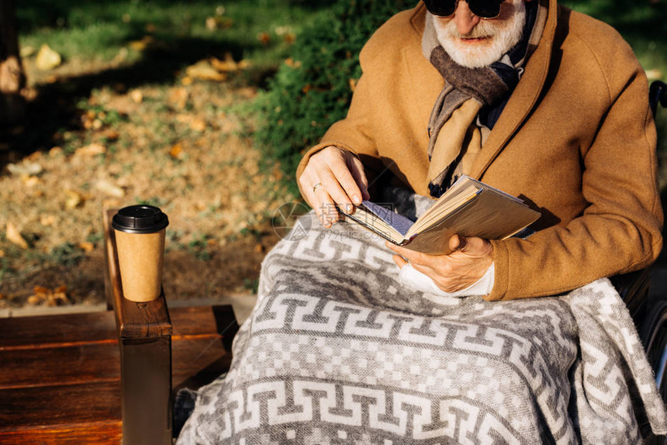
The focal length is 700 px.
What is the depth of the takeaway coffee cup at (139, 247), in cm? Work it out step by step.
Edges: (139, 204), (139, 302)
True span: about 30.0 cm
Span in pixels = 302 - 204 = 98 px
Distance from the camera = focal length * true span / span in pixels = 700 * 30.0 / 98 = 214.3 cm
